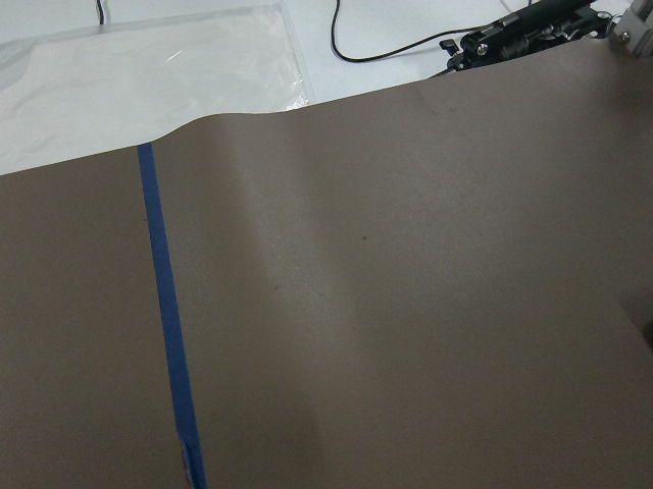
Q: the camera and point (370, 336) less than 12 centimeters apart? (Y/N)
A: N
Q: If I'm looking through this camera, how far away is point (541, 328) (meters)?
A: about 0.261 meters
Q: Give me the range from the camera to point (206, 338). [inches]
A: about 10.3 inches
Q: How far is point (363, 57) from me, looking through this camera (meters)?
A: about 0.526 meters
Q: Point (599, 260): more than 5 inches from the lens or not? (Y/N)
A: Y
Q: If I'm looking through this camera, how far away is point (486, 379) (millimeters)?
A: about 249 millimeters
